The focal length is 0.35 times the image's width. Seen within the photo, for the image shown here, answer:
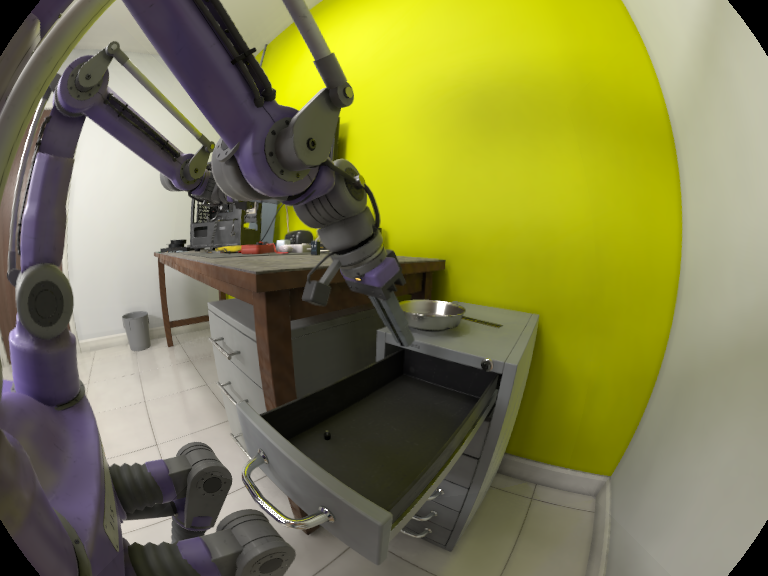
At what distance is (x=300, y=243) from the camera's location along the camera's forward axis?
1.085 metres

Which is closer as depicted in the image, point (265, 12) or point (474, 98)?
point (474, 98)

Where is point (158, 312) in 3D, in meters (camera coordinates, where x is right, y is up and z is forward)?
(-1.945, -0.211, 1.756)

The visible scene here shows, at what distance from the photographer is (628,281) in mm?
521

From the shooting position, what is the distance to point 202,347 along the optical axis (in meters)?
1.742

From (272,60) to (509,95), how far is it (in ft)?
6.263

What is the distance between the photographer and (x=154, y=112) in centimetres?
135.8

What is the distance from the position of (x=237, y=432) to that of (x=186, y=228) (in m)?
1.933

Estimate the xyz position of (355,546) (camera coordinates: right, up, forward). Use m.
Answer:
(-0.027, -0.246, 0.172)

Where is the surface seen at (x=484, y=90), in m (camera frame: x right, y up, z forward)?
(0.333, 0.655, 0.686)

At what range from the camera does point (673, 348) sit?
40.2cm

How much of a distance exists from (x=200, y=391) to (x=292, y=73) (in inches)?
79.17

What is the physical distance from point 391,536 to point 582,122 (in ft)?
3.201

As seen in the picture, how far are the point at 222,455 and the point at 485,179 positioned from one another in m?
1.362

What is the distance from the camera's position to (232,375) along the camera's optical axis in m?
0.687

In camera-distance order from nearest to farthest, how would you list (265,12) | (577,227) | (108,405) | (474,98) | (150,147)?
(150,147), (577,227), (474,98), (108,405), (265,12)

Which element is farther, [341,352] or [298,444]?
[341,352]

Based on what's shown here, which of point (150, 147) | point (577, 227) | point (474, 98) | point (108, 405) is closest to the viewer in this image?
point (150, 147)

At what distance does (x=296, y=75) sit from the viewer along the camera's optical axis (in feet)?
4.166

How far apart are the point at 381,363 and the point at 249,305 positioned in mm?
493

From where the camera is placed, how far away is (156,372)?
124.3cm

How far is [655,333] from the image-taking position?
18.54 inches

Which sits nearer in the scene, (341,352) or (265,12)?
(341,352)
